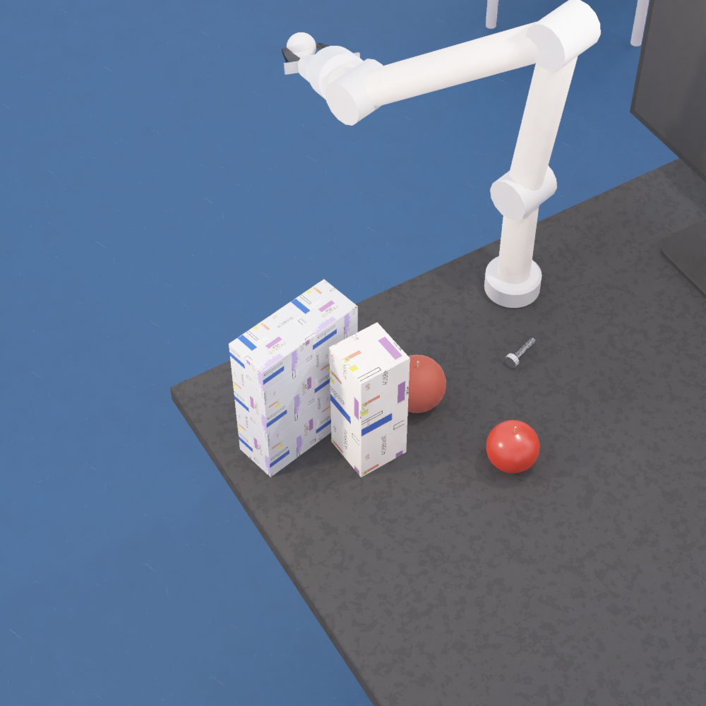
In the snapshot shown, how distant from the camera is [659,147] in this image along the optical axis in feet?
11.815

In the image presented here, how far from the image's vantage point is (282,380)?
69.91 inches

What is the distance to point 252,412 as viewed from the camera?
182.5cm

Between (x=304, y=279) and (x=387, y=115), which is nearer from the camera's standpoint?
(x=304, y=279)

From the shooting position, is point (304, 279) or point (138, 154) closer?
point (304, 279)

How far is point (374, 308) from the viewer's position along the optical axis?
2081mm

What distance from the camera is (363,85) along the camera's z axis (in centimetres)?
183.8

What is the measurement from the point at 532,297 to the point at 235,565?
3.400ft

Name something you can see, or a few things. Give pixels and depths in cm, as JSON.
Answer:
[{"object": "ball", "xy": [301, 44], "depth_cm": 212.5}]

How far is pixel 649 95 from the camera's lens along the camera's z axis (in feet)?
7.054

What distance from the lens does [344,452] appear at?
75.21 inches

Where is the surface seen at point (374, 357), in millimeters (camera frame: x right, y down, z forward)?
(26, 5, 1774)

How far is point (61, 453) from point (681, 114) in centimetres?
150.9

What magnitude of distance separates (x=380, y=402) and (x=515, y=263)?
0.347 metres

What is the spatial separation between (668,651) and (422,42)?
7.961 feet

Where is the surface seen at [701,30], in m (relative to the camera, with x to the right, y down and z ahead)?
(0.466, -0.432, 1.984)

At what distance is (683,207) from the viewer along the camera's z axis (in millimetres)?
2206

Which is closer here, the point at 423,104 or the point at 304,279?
the point at 304,279
